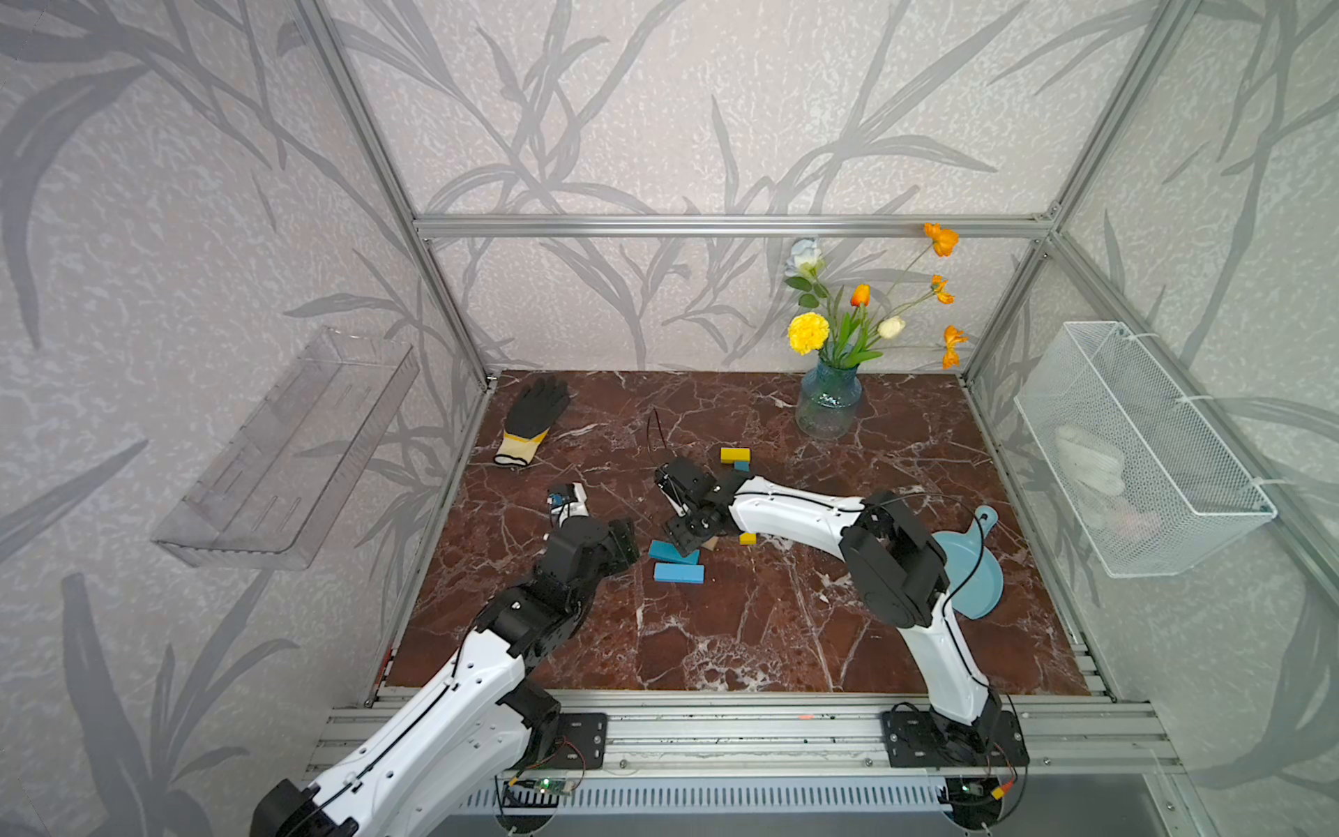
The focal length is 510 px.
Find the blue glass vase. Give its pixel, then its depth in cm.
(829, 392), 102.9 cm
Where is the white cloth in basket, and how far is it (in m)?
(1096, 466), 0.773 m
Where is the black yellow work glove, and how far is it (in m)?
(532, 411), 1.156 m
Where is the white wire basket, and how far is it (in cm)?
(1162, 495), 61.8 cm
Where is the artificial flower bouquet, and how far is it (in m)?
(856, 326), 0.987 m
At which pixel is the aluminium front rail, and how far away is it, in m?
(710, 732), 0.770 m
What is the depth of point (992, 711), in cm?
65.4
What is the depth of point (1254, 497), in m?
0.602
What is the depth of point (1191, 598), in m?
0.717
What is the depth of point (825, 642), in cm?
84.8
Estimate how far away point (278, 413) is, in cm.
68.4
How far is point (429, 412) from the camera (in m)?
1.064
